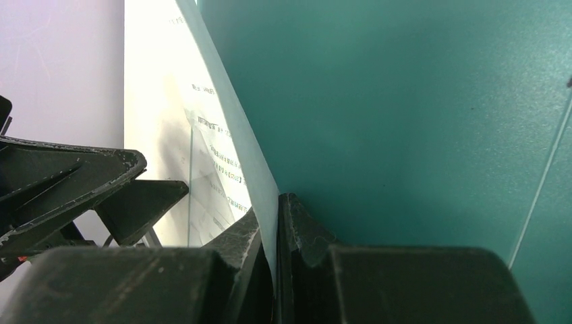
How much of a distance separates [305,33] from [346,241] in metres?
0.097

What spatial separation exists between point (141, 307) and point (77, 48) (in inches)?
22.00

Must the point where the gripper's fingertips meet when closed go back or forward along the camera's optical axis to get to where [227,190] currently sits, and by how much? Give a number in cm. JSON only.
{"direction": "forward", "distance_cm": 5.9}

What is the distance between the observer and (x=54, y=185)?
0.556ft

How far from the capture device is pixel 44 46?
430mm

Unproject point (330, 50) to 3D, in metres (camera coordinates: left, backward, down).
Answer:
(-0.020, -0.126, -0.048)

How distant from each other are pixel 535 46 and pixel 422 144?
0.124ft

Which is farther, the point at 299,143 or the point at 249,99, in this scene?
the point at 249,99

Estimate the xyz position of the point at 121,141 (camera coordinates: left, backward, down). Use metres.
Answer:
(0.304, -0.545, -0.038)

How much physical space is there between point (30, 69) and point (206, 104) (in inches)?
15.38

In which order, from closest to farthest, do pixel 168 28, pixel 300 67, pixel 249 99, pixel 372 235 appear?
pixel 372 235 < pixel 300 67 < pixel 249 99 < pixel 168 28

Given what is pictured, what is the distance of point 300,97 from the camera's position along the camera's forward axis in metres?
0.143

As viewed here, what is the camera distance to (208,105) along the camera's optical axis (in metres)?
0.223

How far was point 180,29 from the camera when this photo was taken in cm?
26.0

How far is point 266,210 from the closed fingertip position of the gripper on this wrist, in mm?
31

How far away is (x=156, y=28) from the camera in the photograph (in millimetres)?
320

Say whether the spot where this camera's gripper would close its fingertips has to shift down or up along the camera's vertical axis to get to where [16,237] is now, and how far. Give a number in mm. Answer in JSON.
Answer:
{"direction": "down", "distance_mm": 21}

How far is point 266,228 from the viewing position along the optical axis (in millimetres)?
107

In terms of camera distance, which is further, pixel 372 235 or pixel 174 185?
pixel 174 185

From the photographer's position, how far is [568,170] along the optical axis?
7.0 cm

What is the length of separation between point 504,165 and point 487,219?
16 mm

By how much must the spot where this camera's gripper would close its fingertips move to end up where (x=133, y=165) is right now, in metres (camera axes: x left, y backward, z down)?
(0.089, -0.029, -0.016)

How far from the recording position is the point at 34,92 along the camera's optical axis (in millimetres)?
444

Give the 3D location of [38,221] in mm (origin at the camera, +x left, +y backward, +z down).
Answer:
(132, -155, 32)

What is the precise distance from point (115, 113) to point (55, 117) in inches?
3.44

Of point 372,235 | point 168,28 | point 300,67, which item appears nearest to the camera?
point 372,235

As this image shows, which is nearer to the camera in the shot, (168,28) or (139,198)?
(139,198)
